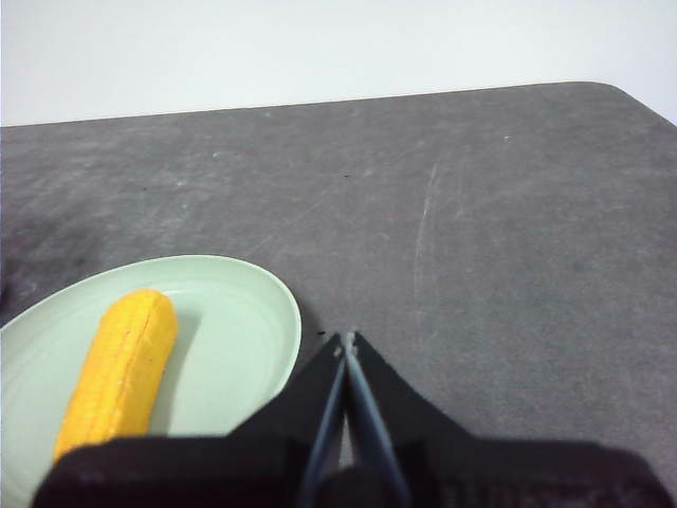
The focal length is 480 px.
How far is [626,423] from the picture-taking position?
0.242m

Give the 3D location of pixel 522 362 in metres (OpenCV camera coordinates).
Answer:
(0.103, 0.065, 0.281)

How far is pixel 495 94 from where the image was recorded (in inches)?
28.40

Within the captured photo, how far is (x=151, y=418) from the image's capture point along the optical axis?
266 mm

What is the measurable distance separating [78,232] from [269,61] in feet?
1.322

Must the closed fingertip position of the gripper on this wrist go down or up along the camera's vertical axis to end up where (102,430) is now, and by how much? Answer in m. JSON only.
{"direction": "down", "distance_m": 0.056}

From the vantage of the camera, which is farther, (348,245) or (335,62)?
(335,62)

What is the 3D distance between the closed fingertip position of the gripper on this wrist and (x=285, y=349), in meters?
0.164

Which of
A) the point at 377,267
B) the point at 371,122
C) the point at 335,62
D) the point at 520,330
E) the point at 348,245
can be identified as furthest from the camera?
the point at 335,62

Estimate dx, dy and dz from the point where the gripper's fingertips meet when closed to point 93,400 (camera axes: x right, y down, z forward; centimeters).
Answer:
(-12.3, 4.6, 10.0)

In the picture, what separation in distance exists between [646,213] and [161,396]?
0.399 meters

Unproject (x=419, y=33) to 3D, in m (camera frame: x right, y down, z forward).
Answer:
(0.105, -0.319, 0.696)

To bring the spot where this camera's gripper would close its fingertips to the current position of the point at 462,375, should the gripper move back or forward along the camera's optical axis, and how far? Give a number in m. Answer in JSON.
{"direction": "forward", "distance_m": 0.143}

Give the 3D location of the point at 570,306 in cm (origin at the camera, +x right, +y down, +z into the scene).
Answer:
(14.8, 3.6, 31.7)

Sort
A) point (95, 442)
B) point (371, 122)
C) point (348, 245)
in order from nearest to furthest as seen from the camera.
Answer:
point (95, 442) < point (348, 245) < point (371, 122)

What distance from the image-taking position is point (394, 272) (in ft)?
1.199

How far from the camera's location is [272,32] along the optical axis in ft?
2.310

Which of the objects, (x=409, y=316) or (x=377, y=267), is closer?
(x=409, y=316)

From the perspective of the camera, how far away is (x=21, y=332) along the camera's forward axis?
312 mm

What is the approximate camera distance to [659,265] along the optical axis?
0.344 metres

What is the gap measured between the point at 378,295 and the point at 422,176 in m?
0.205

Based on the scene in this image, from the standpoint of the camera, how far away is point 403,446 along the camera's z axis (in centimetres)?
7.2

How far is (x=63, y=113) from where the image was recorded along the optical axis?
0.790 metres

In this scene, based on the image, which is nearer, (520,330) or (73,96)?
(520,330)

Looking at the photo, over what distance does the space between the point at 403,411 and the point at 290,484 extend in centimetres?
3.3

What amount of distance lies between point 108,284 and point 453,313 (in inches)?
9.77

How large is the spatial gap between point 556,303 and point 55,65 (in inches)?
31.46
